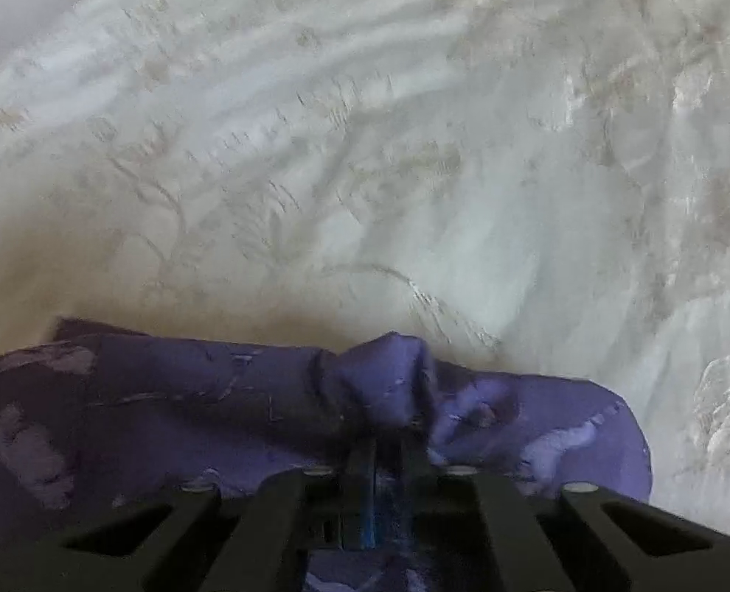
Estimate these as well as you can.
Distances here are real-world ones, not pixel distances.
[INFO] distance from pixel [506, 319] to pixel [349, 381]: 81 millimetres.
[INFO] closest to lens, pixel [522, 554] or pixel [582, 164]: Pixel [522, 554].
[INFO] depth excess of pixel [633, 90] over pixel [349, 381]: 98 millimetres.
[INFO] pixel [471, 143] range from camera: 236 millimetres.
